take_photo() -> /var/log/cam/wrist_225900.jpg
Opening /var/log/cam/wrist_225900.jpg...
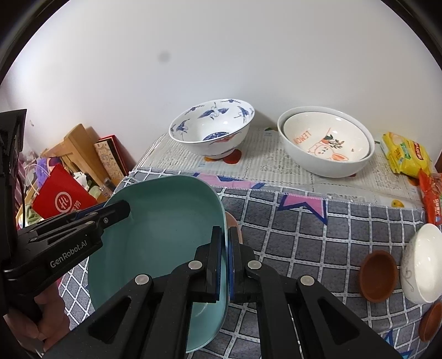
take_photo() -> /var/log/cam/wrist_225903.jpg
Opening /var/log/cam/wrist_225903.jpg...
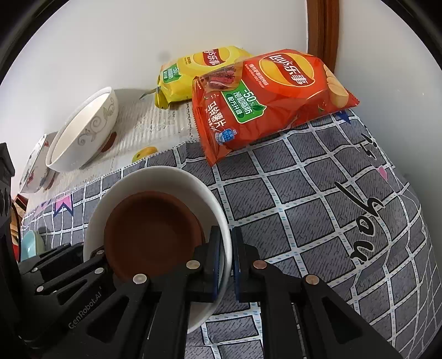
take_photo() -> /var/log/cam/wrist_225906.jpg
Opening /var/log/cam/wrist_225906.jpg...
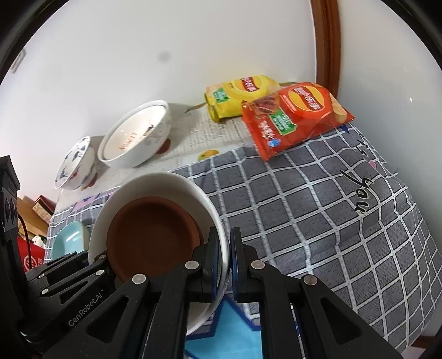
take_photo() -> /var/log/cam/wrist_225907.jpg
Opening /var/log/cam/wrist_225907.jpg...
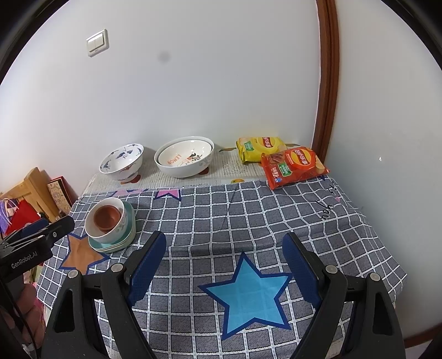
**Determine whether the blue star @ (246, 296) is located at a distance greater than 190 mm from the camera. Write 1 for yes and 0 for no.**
1

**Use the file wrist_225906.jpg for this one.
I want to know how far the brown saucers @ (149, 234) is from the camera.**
I'd estimate 115 mm.

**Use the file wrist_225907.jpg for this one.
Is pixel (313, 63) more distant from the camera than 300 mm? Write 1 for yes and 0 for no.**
1

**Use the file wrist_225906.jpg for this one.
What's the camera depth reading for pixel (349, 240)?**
Estimated at 166 mm.

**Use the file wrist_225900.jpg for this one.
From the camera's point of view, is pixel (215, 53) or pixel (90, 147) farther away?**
The farther one is pixel (90, 147).

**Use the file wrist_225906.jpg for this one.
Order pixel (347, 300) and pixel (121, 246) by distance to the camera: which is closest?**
pixel (121, 246)

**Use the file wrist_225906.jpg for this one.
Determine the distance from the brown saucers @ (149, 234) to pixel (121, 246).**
My estimate is 24 mm.

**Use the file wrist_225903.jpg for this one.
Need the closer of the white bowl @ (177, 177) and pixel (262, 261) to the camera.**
It's pixel (262, 261).

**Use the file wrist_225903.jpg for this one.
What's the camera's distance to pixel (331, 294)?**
Its depth is about 52 mm.

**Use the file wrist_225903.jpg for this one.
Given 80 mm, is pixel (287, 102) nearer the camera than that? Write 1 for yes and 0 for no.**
0

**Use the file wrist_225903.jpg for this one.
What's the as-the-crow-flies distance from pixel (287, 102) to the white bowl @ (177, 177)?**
Straight line: 120 mm.

